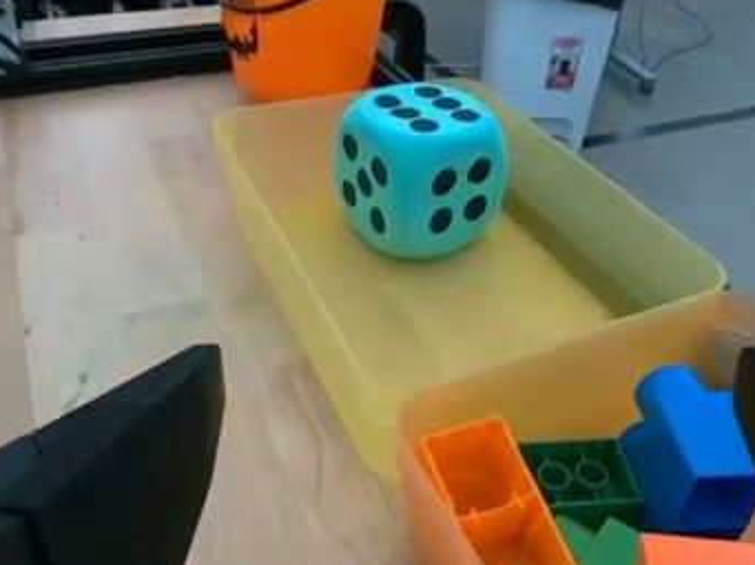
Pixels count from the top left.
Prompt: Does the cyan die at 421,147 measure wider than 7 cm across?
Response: yes

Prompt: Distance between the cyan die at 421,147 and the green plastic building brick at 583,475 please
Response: Estimated: 19.0 cm.

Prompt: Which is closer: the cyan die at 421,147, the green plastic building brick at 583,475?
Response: Closer: the green plastic building brick

